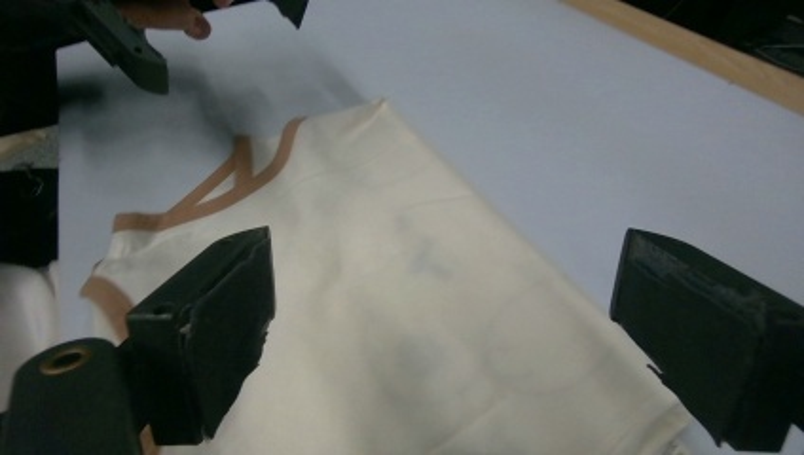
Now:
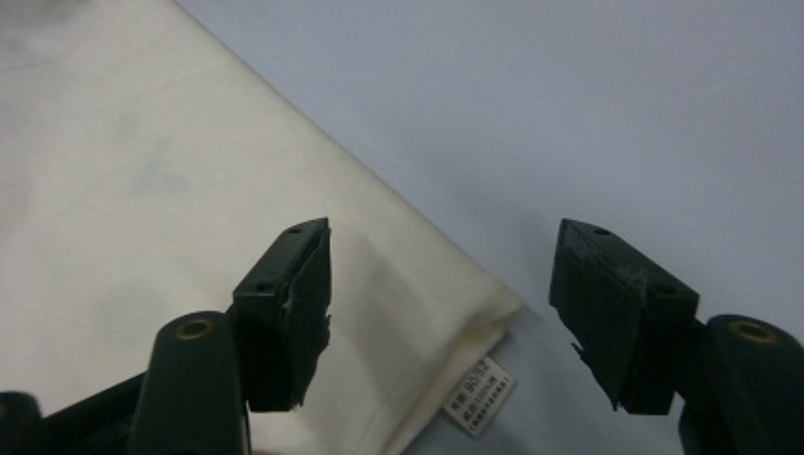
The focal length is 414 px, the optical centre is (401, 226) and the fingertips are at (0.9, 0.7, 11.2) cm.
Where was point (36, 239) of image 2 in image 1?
[351, 291]
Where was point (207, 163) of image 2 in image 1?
[462, 262]
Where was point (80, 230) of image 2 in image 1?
[379, 290]
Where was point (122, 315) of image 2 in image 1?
[415, 353]
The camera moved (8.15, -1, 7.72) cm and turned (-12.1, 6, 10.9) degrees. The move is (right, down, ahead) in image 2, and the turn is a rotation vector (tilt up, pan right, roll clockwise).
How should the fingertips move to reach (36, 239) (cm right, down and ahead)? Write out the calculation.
Same point in image 1: (351, 291)
Lens distortion: small
With the camera's turn undone = (351, 291) rotated by (12.1, -6, -10.9) degrees = (312, 216)
Parallax in x = 312 - 36 = 276 px
Pixels from centre = 312 - 401 = -89 px
Depth = (focal length * move right - pixels from centre * move ahead) / parallax = (414 * 8.15 - (-89) * 7.72) / 276 = (3374.1 - (-687.08)) / 276 = 4061.18 / 276 = 14.7 cm
Right of the camera = (x - centre x) * depth / focal length = (36 - 401) * 14.7 / 414 = -13.0 cm
Down from the camera = (y - centre y) * depth / focal length = (239 - 226) * 14.7 / 414 = 0.5 cm
From the fingertips = (right, down, depth) - fingertips = (-13.0, 0.5, 14.7) - (0.9, 0.7, 11.2) = (-13.9, -0.2, 3.5) cm
Is that point where the fingertips would close? no
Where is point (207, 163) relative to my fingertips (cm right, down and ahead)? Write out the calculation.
Same point in image 1: (462, 262)
Lens distortion: small
With the camera's turn undone = (462, 262) rotated by (12.1, -6, -10.9) degrees = (416, 167)
Parallax in x = 416 - 207 = 209 px
Pixels from centre = 416 - 401 = 15 px
Depth = (focal length * move right - pixels from centre * move ahead) / parallax = (414 * 8.15 - 15 * 7.72) / 209 = (3374.1 - 115.8) / 209 = 3258.3 / 209 = 15.6 cm
Right of the camera = (x - centre x) * depth / focal length = (207 - 401) * 15.6 / 414 = -7.3 cm
Down from the camera = (y - centre y) * depth / focal length = (163 - 226) * 15.6 / 414 = -2.4 cm
From the fingertips = (right, down, depth) - fingertips = (-7.3, -2.4, 15.6) - (0.9, 0.7, 11.2) = (-8.2, -3.1, 4.4) cm
Is that point where the fingertips would close? no
